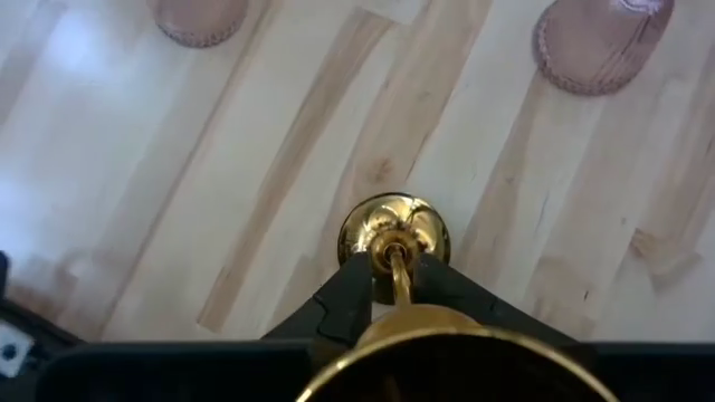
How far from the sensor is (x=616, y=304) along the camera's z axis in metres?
0.211

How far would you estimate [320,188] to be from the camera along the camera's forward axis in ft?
0.760

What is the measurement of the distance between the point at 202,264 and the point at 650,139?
291 millimetres

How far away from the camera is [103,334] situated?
0.232 metres

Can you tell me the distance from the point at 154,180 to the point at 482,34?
237 mm

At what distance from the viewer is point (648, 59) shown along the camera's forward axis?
0.223 metres

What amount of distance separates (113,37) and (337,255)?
22.4 centimetres

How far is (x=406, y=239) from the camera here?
0.688 ft

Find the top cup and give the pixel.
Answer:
(436, 352)

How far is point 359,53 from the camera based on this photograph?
0.786 ft

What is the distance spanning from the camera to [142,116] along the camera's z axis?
24.6 centimetres

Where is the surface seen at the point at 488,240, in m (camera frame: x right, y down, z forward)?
(0.078, 0.022, 0.220)

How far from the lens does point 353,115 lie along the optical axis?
235mm

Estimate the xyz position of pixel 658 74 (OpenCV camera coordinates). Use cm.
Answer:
(18.6, -8.1, 22.3)

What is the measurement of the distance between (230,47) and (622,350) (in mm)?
270
